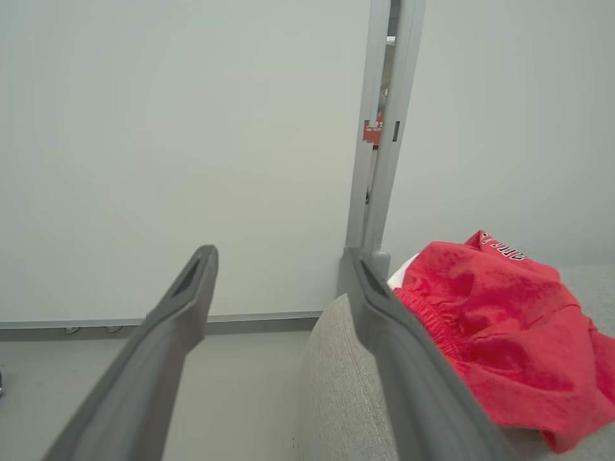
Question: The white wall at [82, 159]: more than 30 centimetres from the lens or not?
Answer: Yes.

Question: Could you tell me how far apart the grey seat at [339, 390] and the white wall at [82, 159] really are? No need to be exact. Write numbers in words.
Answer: Fifty-eight centimetres.

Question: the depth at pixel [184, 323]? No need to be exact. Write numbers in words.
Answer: Eight centimetres.

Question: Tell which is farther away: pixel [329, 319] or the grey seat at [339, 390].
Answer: Pixel [329, 319].

